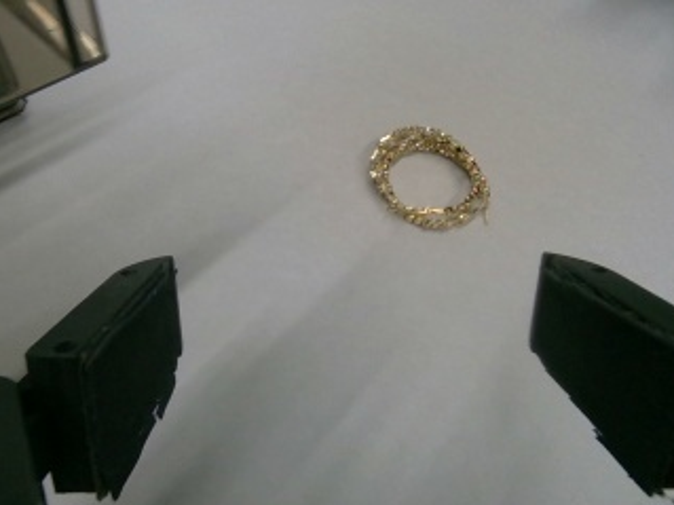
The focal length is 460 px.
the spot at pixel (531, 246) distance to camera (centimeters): 18
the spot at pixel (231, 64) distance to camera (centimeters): 20
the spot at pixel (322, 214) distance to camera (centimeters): 17
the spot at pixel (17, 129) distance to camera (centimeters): 16
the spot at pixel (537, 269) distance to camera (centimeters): 17
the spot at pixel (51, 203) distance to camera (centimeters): 15
